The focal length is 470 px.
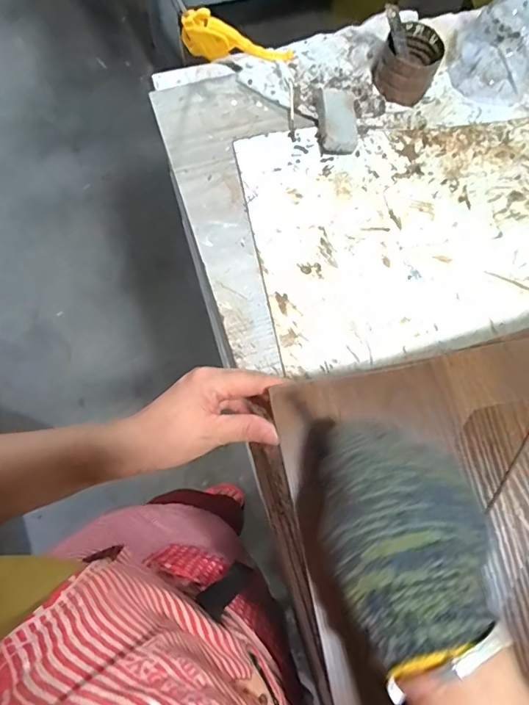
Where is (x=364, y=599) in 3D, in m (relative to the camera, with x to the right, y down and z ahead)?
(0.048, 0.119, 0.226)

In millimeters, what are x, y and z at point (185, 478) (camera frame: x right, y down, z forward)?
(-213, 340, 1267)

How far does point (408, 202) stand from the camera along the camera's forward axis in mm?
513

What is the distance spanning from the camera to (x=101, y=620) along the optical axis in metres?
0.214

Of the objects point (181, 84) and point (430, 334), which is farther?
point (181, 84)

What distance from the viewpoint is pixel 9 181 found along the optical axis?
1.565 meters

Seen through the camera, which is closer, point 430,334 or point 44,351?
point 430,334

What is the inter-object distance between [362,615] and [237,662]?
0.116m

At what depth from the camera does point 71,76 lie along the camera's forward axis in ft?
5.691

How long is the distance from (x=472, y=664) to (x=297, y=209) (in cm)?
42.1

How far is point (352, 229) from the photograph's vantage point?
50.0 cm

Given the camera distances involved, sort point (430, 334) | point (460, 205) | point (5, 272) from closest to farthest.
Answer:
point (430, 334) → point (460, 205) → point (5, 272)

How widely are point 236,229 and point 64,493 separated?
0.307 metres

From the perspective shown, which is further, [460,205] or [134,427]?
[460,205]

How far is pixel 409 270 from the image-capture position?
0.489 metres

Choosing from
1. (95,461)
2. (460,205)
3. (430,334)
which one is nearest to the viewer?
(95,461)

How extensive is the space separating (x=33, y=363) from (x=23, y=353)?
0.041 metres

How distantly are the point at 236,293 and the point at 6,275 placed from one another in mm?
1288

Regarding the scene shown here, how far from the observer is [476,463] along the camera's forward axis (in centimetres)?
32.7

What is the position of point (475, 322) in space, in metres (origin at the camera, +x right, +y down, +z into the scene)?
(0.212, -0.030, 0.472)

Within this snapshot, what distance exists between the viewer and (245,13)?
1442 millimetres

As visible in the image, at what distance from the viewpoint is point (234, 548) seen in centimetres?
67.5

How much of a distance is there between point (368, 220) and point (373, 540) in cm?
36.5
